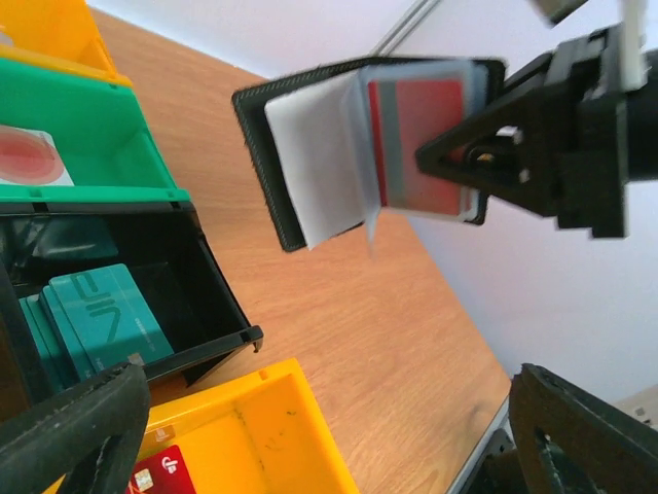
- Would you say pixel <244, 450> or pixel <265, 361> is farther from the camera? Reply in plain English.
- Pixel <265, 361> is more distant.
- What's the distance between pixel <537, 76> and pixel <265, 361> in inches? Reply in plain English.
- Close to 12.1 inches.
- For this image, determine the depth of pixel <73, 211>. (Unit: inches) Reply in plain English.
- Looks like 9.4 inches.
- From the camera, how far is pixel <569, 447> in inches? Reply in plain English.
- Roughly 2.8 inches.
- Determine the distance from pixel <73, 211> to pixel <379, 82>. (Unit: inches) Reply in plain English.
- Around 7.7 inches, point to point.
